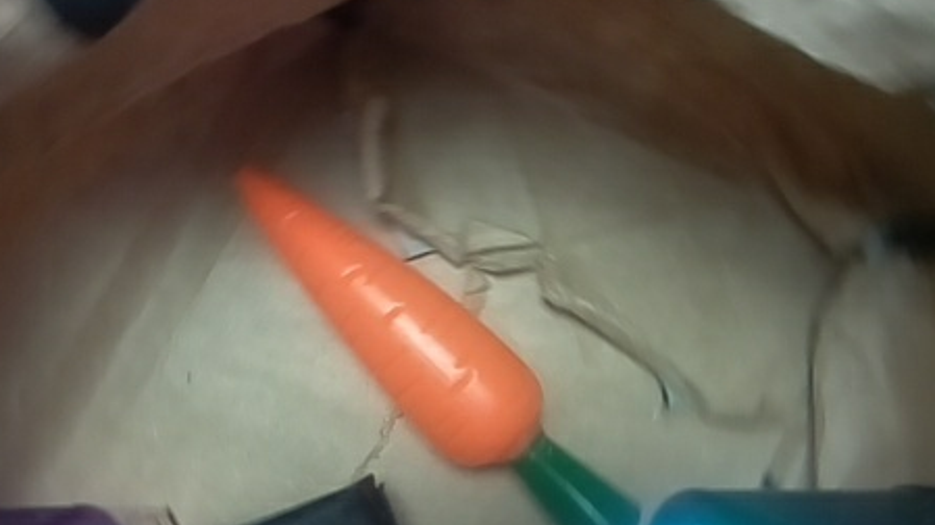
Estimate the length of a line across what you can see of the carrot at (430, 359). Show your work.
Physical size ≈ 2.7 cm
Endpoints: (392, 398), (473, 317)
Size in pixels = √((473 − 392)² + (398 − 317)²) = 115 px
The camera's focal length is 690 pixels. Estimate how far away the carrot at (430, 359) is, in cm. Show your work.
Depth = focal length × physical size / size in pixels = 690 × 2.7 / 115 = 16.2 cm
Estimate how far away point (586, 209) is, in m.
0.186
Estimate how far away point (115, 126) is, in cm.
16.6
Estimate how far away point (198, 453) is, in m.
0.176
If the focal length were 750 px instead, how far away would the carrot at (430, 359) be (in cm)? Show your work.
Depth = focal length × physical size / size in pixels = 750 × 2.7 / 115 = 17.6 cm
